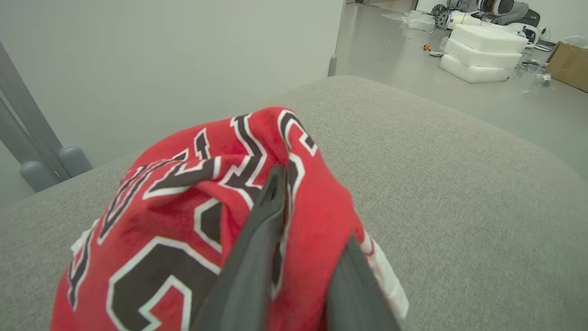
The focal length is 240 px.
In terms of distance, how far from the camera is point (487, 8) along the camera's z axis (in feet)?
7.266

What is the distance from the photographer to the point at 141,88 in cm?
51.5

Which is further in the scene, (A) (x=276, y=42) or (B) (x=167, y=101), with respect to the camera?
(A) (x=276, y=42)

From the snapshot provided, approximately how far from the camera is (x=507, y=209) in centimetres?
26.6

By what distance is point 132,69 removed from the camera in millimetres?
484

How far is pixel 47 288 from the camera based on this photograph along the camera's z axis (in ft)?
0.516

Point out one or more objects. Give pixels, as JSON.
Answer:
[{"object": "cardboard box", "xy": [578, 65]}, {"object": "garment", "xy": [169, 211]}]

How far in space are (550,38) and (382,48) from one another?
168.2 centimetres

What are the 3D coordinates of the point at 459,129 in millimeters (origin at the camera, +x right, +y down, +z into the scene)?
(270, -59, 393)

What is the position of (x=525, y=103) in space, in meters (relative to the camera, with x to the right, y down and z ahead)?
(1.578, -0.423, 1.608)

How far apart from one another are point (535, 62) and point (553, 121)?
1.198 m

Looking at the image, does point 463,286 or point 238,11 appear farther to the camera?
point 238,11

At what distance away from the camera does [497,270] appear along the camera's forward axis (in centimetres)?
21.1

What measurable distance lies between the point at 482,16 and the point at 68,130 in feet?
10.538

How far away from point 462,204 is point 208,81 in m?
0.612

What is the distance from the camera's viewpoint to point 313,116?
0.375m

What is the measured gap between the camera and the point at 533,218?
0.857 feet

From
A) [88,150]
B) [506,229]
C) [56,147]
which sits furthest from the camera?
[88,150]
